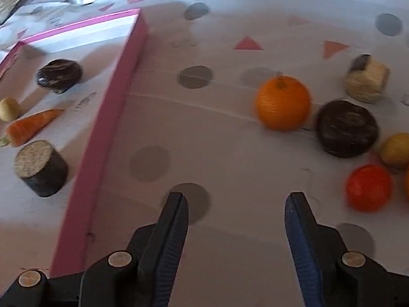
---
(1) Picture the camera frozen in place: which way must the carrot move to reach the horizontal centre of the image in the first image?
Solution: right
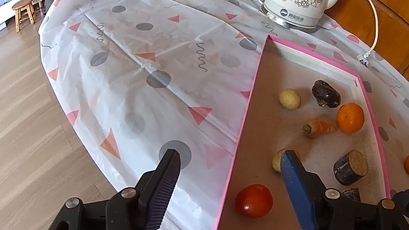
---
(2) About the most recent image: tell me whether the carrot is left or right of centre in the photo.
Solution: right
